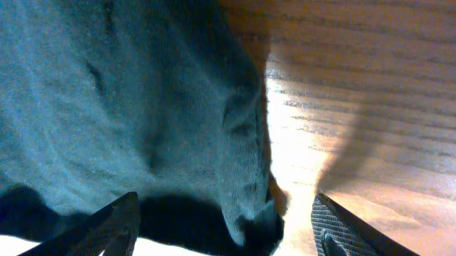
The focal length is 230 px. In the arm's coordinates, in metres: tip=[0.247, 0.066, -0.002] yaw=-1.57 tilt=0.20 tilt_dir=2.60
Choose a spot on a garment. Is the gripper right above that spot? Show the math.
Garment: pixel (132, 111)
Where the gripper would land: (225, 211)
Gap right in the image ≈ -0.035 m
Gap up in the image ≈ 0.040 m
Image right, in the arm's axes = (cos(yaw), sin(yaw)) = (cos(-1.57), sin(-1.57)) = (0.001, -1.000)
Image up, in the arm's axes = (-sin(yaw), cos(yaw)) = (1.000, 0.001)
Move = gap right × image right + gap up × image up = -0.035 × (0.001, -1.000) + 0.040 × (1.000, 0.001) = (0.040, 0.035) m
Target = tip + move = (0.247, 0.066) + (0.040, 0.035) = (0.287, 0.101) m
Length of the move = √(0.040² + 0.035²) = 0.053 m
Lined up (within 0.02 m)? 0.053 ≥ 0.02, so no
